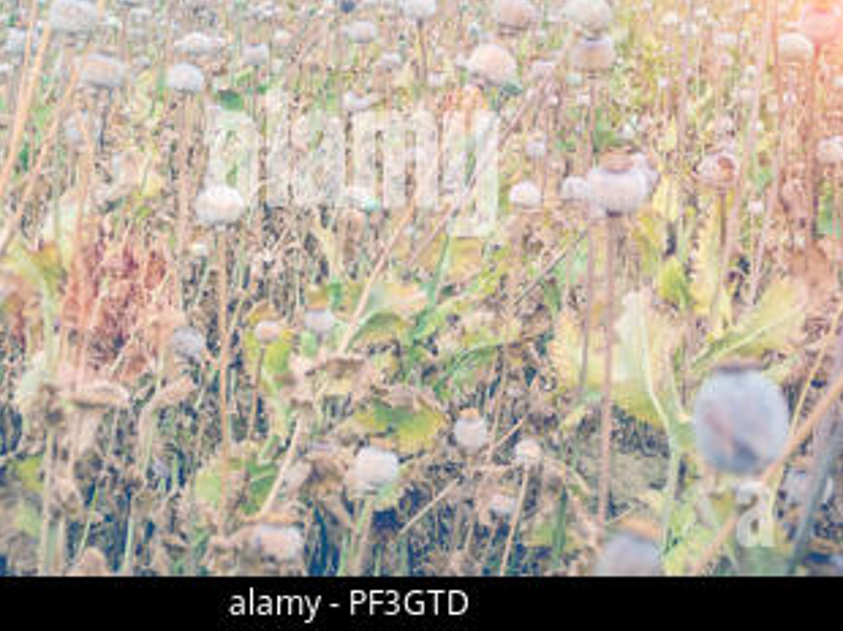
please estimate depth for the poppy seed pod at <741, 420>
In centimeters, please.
48.9 centimeters
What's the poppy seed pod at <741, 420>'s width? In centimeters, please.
3.9 centimeters
